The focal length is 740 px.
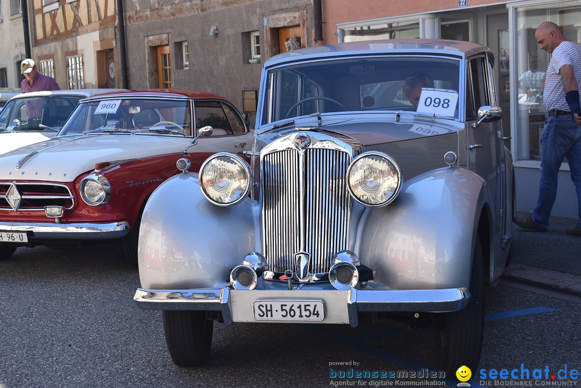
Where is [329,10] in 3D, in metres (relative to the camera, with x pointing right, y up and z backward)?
(0.65, 3.05, -12.30)

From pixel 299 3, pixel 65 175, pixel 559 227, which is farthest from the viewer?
pixel 299 3

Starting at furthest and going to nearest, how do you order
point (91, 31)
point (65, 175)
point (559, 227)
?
point (91, 31), point (559, 227), point (65, 175)

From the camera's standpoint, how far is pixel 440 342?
3.67 metres

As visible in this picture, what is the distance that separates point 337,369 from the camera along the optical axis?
13.0 ft

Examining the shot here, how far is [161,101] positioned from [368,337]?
12.9ft

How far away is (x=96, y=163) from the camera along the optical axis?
20.2ft

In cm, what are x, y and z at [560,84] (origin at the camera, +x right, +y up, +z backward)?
(256, 104, -701)

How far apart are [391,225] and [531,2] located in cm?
627

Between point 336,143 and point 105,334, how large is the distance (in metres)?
2.08

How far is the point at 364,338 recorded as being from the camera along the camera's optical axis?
4.50 m

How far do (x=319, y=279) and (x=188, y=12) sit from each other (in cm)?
1390

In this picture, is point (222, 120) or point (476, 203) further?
point (222, 120)

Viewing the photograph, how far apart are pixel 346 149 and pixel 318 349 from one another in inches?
50.8

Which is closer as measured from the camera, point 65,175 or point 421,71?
point 421,71

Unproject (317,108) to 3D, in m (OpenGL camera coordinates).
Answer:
(0.18, 0.57, -4.92)

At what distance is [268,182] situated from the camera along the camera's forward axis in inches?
151

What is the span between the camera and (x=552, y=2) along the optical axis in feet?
28.5

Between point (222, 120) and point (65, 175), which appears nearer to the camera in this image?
point (65, 175)

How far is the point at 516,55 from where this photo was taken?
919 centimetres

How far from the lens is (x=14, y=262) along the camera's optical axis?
23.5 ft

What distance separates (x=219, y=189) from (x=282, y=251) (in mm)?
452

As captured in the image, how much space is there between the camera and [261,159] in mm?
3883
